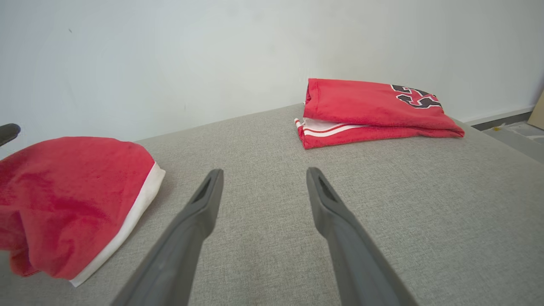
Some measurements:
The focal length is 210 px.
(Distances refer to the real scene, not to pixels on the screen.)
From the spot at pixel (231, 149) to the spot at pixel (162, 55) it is 0.38 m.
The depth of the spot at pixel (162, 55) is 0.52 m.
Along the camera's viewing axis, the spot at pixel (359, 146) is 0.27 m out.
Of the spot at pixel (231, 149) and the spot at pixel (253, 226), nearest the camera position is the spot at pixel (253, 226).
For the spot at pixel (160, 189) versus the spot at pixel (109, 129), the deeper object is the spot at pixel (109, 129).
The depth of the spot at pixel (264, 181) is 0.24 m.
